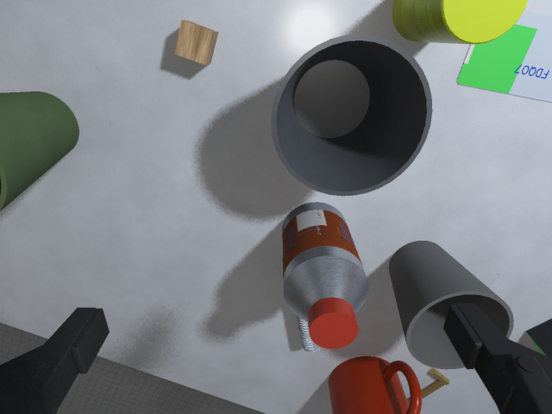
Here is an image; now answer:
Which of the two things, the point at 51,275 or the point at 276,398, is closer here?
the point at 51,275

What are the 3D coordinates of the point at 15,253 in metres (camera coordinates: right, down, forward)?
(-0.246, 0.044, 0.333)

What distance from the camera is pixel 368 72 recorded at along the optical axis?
0.247 metres

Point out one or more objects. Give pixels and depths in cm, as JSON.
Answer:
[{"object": "mug", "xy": [373, 387], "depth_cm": 35.7}, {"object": "block", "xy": [196, 42], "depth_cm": 23.5}, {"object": "cup", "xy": [351, 115], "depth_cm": 27.3}, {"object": "cylinder", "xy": [455, 20], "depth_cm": 17.5}, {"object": "card", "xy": [514, 59], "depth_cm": 25.8}, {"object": "bottle", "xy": [323, 273], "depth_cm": 22.8}]

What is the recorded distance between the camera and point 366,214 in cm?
31.5

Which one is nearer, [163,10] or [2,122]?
[2,122]

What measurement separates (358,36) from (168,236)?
0.232 meters

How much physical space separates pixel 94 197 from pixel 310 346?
0.811 feet

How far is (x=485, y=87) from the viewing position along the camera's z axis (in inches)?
10.50

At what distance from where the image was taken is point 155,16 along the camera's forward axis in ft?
0.811

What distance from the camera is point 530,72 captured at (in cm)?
26.2

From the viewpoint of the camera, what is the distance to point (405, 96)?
215 mm

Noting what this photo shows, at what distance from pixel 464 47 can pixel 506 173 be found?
113mm

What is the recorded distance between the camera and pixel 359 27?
25.0 centimetres

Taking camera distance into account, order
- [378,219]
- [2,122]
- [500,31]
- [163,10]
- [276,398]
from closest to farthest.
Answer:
1. [500,31]
2. [2,122]
3. [163,10]
4. [378,219]
5. [276,398]

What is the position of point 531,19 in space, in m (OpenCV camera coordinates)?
(0.179, -0.131, 0.247)

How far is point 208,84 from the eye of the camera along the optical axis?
26.7 centimetres

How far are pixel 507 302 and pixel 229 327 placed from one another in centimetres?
28.6
